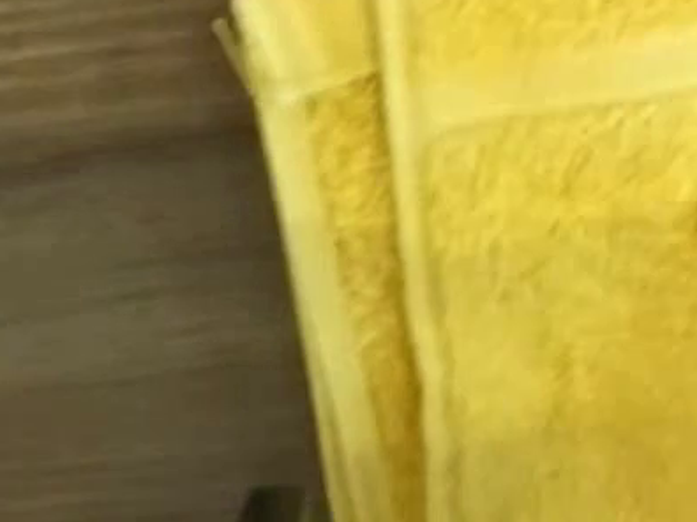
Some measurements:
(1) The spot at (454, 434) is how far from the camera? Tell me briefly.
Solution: Seen from the camera, the spot at (454, 434) lies at a depth of 0.224 metres.
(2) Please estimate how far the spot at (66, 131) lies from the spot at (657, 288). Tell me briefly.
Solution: The spot at (66, 131) and the spot at (657, 288) are 0.102 metres apart.
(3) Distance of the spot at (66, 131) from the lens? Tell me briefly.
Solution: From the viewpoint of this photo, the spot at (66, 131) is 0.221 metres away.
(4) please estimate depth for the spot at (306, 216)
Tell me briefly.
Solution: The estimated depth of the spot at (306, 216) from the camera is 0.212 metres.
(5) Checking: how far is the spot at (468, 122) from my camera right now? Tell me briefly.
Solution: The range from the camera to the spot at (468, 122) is 0.205 metres.
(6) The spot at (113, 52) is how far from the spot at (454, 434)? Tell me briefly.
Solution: As the crow flies, the spot at (454, 434) to the spot at (113, 52) is 0.085 metres.
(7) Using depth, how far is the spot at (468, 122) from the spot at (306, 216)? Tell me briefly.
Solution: distance from the spot at (468, 122) to the spot at (306, 216) is roughly 0.030 metres
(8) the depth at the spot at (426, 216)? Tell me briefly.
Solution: The depth of the spot at (426, 216) is 0.210 metres.
